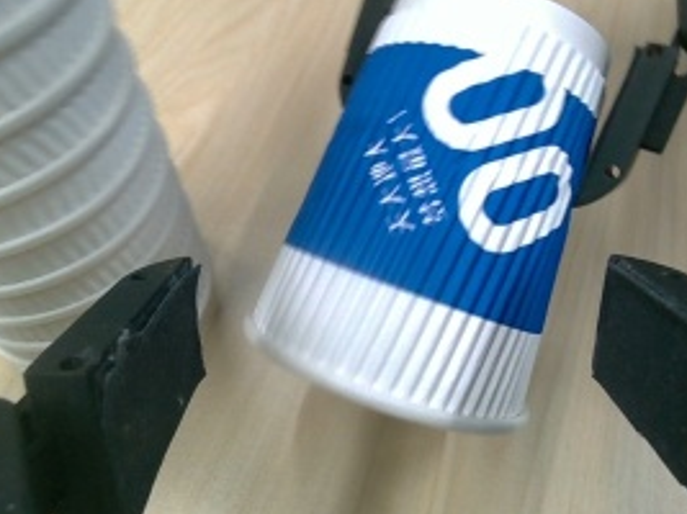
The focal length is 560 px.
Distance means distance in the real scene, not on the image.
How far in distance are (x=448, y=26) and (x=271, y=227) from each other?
0.125 metres

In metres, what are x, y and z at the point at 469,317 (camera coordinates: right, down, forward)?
(0.025, 0.012, 0.111)

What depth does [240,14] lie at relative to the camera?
12.43 inches

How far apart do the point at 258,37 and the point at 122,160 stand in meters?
0.192

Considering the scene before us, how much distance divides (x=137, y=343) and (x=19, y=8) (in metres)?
0.069

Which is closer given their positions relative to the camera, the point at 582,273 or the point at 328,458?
the point at 328,458

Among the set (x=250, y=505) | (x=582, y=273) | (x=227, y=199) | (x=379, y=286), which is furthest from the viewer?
(x=227, y=199)

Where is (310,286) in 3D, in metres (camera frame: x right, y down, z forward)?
(-0.007, 0.006, 0.119)

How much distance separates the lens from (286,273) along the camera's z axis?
0.125m

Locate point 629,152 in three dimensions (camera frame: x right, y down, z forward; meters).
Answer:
(0.064, -0.024, 0.125)

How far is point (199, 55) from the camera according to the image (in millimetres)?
293

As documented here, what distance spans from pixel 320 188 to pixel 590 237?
14.2 centimetres

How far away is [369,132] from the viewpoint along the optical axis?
0.397 feet

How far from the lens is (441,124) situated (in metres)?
0.115

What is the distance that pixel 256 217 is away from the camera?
0.753 ft

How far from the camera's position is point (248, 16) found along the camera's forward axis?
12.35 inches

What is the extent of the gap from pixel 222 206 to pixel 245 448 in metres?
0.101

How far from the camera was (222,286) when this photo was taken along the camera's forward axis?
210 millimetres

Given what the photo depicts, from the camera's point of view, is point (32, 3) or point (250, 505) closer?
point (32, 3)

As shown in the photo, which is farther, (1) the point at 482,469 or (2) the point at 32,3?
(1) the point at 482,469

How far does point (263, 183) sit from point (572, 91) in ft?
0.485

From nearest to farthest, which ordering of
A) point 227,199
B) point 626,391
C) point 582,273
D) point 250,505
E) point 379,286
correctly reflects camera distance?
point 626,391 → point 379,286 → point 250,505 → point 582,273 → point 227,199

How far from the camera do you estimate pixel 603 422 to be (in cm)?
17.9
